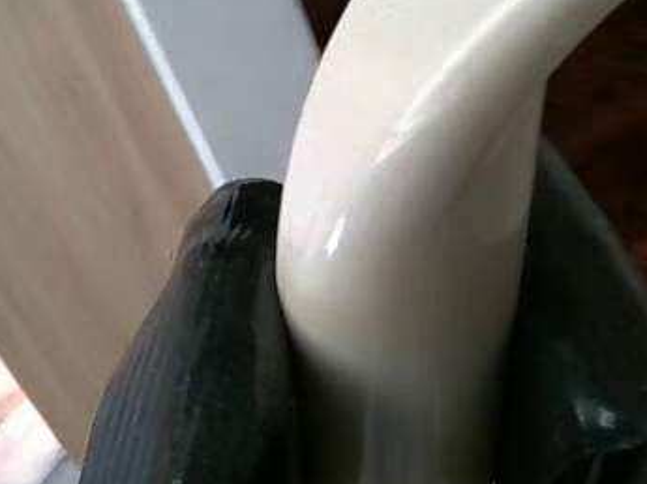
Tell me the distance from the viewpoint to pixel (21, 40). (Unit: cm) Tell me briefly. Answer: The camera depth at pixel (21, 40) is 103.2cm.
Kindly provide the distance between pixel (199, 42) and pixel (51, 40). (Unit: cm) Tell me briefly. Answer: distance from pixel (199, 42) to pixel (51, 40) is roughly 43.2cm
Compute the depth of pixel (19, 100) in camera coordinates. (Unit: cm) Tell me briefly. Answer: The range from the camera to pixel (19, 100) is 105.8cm.
Depth of pixel (51, 40) from the viewer in cm? Tell me briefly. Answer: Pixel (51, 40) is at a depth of 104.3cm.
What's the camera depth reading for pixel (199, 42) in cm? Tell me briefly. Answer: The range from the camera to pixel (199, 42) is 71.5cm.
